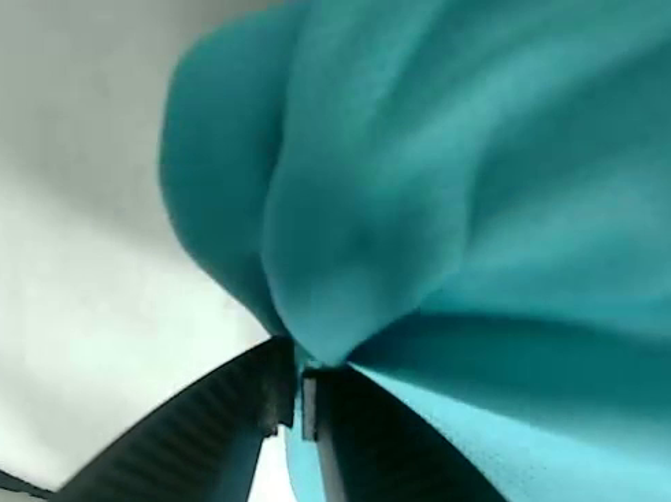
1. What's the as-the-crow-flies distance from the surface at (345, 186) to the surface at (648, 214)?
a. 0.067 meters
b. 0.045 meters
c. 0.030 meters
b.
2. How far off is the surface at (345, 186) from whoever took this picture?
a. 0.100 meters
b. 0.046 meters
a.
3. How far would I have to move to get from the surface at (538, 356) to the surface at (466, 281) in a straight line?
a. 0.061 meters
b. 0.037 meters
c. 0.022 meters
c.
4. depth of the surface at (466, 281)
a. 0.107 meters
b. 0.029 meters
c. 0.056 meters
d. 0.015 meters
a.
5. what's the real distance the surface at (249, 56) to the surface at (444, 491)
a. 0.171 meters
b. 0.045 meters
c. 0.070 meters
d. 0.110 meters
c.
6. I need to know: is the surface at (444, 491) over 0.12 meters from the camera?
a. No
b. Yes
a.
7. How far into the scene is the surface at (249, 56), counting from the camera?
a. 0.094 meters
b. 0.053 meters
a.
